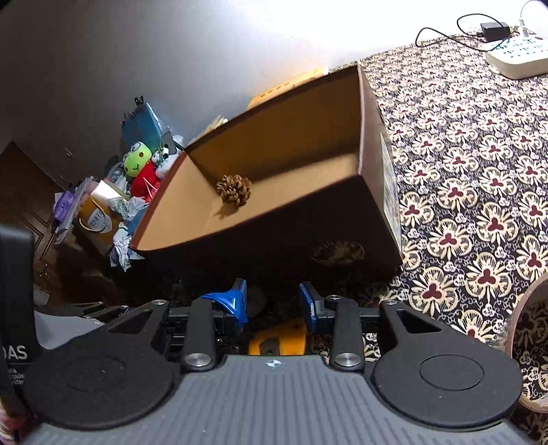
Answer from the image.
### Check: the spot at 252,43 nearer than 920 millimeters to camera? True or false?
True

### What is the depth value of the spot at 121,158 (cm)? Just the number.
91.0

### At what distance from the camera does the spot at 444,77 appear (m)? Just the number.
0.302

